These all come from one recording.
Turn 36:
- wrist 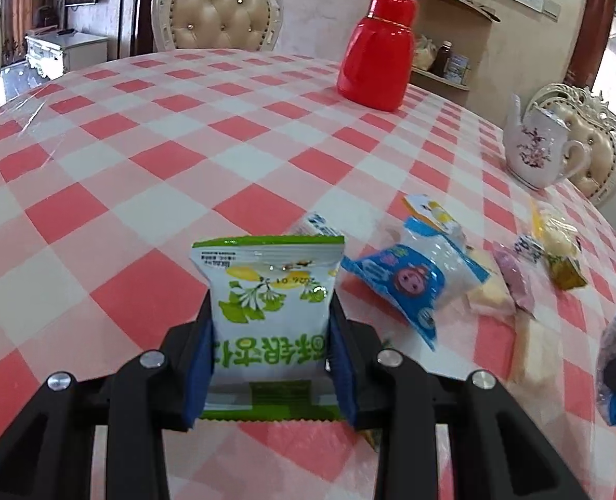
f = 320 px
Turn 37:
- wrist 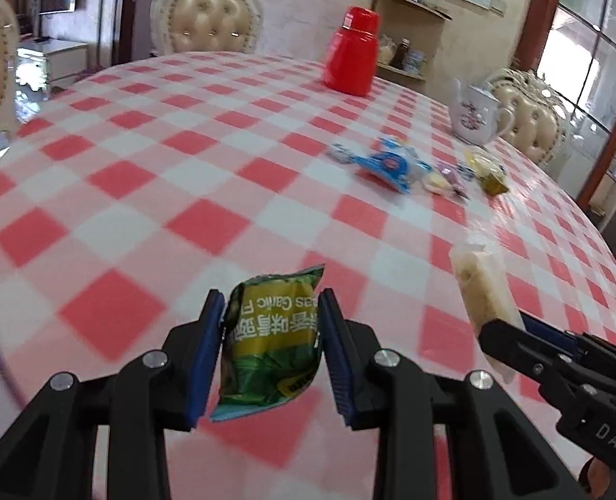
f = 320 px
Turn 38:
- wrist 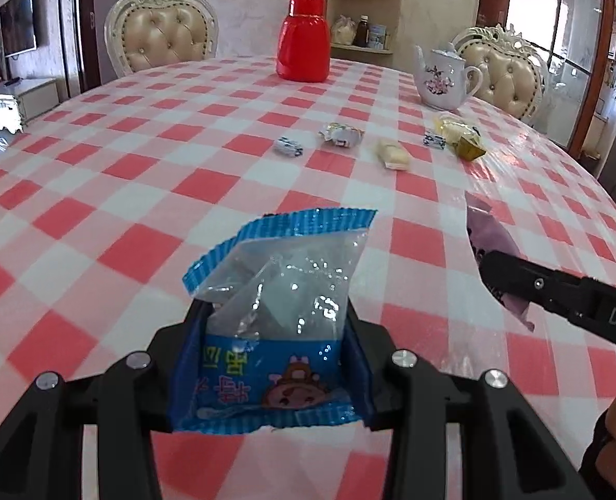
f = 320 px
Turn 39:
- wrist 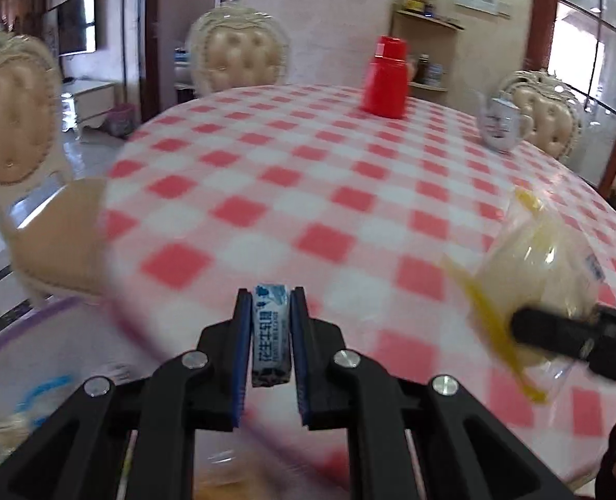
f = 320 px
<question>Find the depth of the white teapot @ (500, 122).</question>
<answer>72.0 cm</answer>
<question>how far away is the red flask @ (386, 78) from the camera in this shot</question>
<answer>77.0 cm</answer>
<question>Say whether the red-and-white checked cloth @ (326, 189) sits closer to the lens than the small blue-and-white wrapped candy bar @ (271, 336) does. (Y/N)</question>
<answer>N</answer>
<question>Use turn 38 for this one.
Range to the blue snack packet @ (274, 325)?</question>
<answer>9.7 cm</answer>
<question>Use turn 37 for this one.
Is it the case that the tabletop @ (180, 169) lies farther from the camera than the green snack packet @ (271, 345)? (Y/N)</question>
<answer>Y</answer>
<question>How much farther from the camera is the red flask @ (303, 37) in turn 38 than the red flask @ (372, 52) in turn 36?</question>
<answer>14.9 cm</answer>
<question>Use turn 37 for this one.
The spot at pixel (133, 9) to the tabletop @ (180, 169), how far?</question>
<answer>261.6 cm</answer>
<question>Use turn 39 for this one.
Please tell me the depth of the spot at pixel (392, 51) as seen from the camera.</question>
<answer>73.7 cm</answer>
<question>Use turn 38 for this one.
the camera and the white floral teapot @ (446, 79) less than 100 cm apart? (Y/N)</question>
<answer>Y</answer>
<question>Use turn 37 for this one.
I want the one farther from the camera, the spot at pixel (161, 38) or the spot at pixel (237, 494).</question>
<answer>the spot at pixel (161, 38)</answer>
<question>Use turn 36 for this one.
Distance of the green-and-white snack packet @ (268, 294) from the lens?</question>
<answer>10.9 cm</answer>
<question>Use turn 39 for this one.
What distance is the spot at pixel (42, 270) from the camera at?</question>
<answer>63.3 cm</answer>
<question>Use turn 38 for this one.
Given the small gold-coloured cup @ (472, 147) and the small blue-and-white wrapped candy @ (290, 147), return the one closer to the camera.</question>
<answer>the small blue-and-white wrapped candy</answer>
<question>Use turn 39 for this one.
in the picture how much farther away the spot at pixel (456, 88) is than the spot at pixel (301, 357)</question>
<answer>141.1 cm</answer>
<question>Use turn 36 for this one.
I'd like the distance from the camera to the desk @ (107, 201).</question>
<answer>21.3 cm</answer>
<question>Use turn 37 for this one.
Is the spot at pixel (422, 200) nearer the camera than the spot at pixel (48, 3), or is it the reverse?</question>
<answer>the spot at pixel (422, 200)</answer>
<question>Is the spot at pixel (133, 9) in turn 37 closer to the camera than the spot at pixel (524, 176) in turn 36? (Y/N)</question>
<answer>N</answer>
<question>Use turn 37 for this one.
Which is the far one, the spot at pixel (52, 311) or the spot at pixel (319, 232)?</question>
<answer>the spot at pixel (319, 232)</answer>
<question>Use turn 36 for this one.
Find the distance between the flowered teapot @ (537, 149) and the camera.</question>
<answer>44.6 cm</answer>
